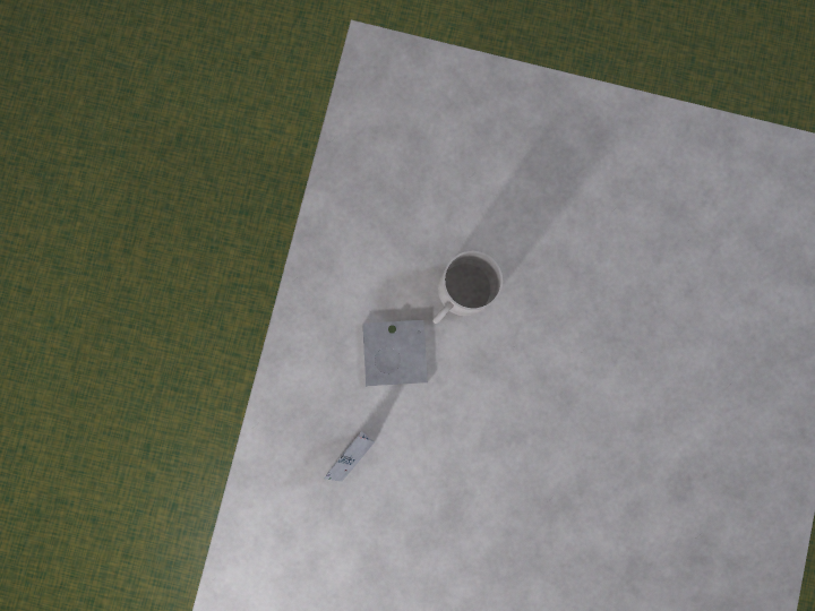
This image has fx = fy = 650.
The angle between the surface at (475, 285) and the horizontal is 0 deg.
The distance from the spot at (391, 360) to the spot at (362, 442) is 0.14 m.
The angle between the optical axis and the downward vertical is 5 deg.
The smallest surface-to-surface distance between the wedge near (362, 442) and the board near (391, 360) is 0.07 m.
